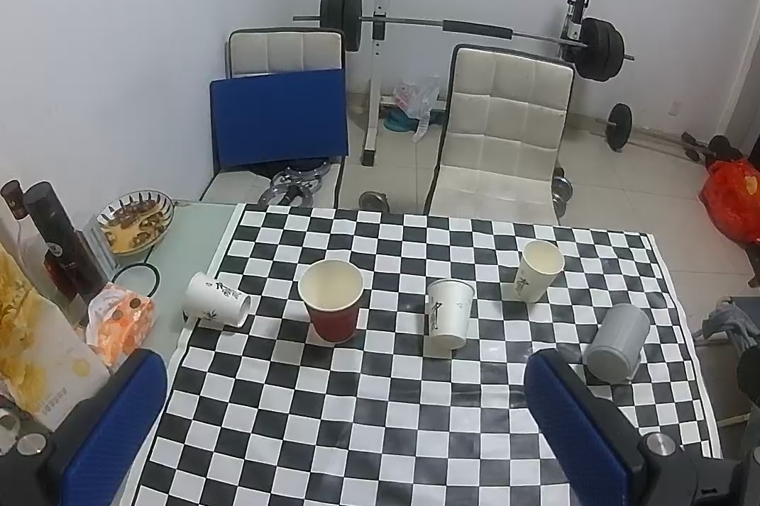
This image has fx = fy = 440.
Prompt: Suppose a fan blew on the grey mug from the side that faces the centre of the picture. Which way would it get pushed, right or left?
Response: right

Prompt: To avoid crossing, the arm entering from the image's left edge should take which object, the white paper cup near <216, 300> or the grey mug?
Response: the white paper cup

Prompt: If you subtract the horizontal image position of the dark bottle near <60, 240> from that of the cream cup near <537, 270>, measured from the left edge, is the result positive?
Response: yes

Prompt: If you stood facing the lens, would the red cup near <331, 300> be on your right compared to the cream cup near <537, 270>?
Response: yes

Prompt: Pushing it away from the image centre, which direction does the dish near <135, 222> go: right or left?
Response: left

